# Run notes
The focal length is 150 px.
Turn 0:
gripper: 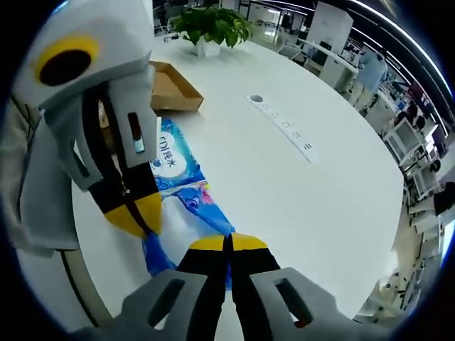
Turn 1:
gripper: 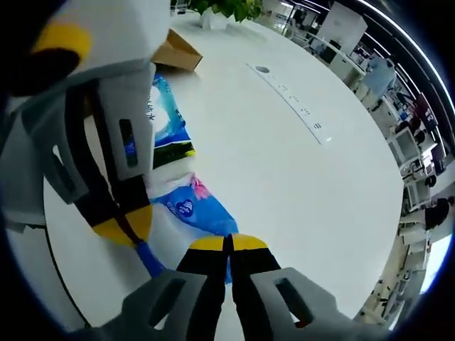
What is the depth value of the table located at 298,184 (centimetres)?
21.3
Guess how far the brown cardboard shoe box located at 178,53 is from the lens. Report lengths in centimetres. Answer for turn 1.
20.5
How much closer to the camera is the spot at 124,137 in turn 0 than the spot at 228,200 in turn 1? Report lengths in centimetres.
10.9
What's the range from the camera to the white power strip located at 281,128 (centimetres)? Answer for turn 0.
36.6
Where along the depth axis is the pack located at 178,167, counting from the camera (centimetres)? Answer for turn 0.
24.1
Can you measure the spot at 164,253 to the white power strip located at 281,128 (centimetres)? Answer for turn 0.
37.0
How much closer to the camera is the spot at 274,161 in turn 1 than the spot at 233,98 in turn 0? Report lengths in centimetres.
19.0
